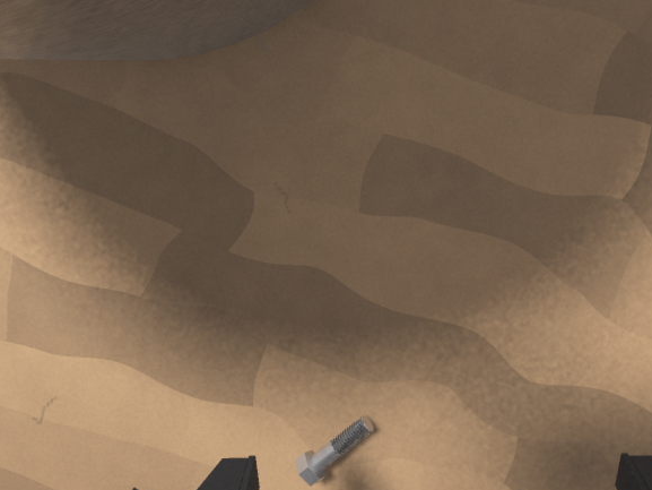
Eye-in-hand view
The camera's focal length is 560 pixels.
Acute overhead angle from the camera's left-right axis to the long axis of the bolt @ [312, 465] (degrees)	42 degrees
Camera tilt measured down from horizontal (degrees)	76 degrees
